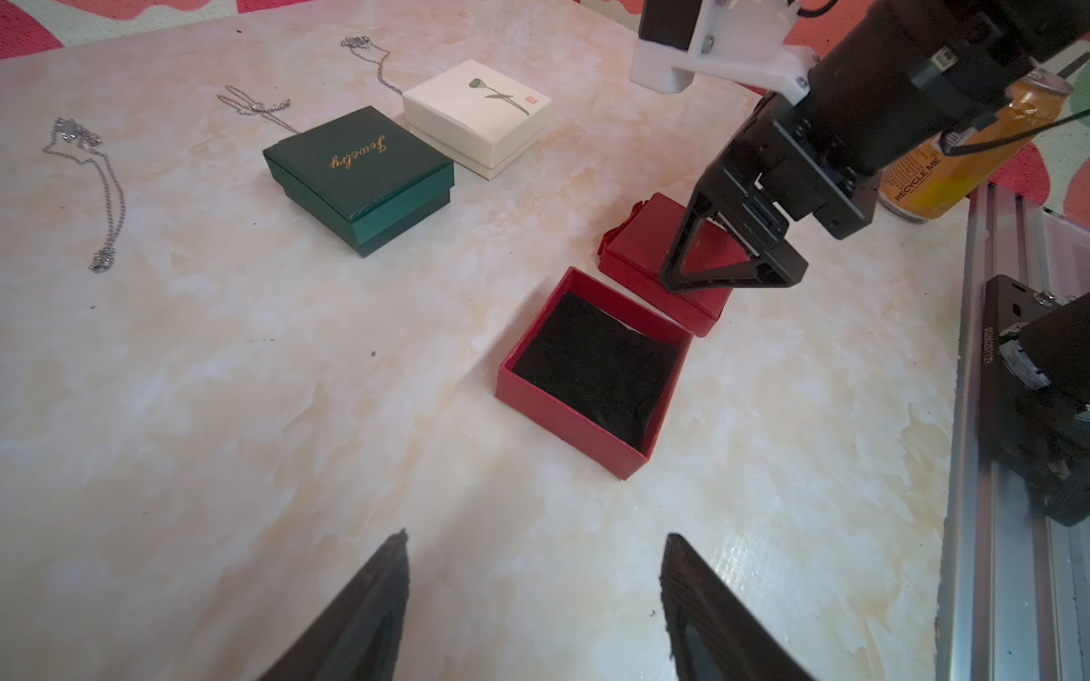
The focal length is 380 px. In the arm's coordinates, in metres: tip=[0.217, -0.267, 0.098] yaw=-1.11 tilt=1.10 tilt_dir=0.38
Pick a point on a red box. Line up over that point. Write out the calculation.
Red box: at (560, 421)
Going straight down, the gripper lands at: (508, 582)
Offset right in the image ≈ 0.022 m
Offset up in the image ≈ 0.064 m
Image right, in the arm's axes = (cos(yaw), sin(yaw)) = (cos(-1.11), sin(-1.11)) = (0.445, -0.896)
Image up, in the arm's axes = (-sin(yaw), cos(yaw)) = (0.896, 0.445)
Move = offset right × image right + offset up × image up = 0.022 × (0.445, -0.896) + 0.064 × (0.896, 0.445) = (0.067, 0.009) m
New position = tip + move = (0.217, -0.267) + (0.067, 0.009) = (0.284, -0.258) m
Length of the move = √(0.067² + 0.009²) = 0.068 m
Lined up to begin with (within 0.02 m)? 0.068 ≥ 0.02, so no
